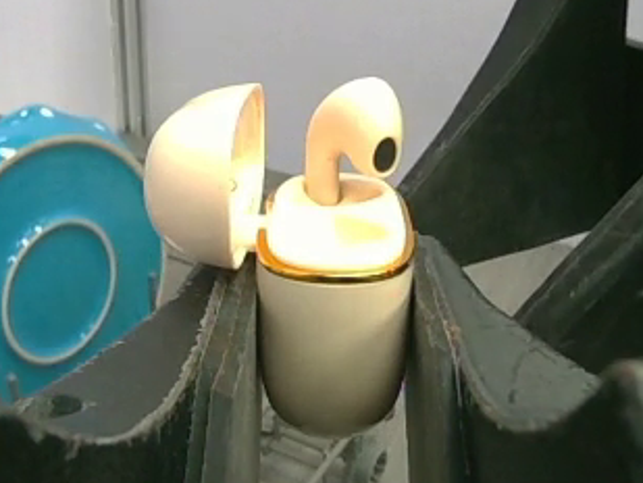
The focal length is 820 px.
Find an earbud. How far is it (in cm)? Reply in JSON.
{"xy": [358, 117], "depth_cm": 12.2}
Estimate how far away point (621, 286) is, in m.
0.137
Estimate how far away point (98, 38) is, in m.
0.981
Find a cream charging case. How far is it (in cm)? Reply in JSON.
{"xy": [331, 263], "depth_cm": 10.9}
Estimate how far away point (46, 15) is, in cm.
89.6
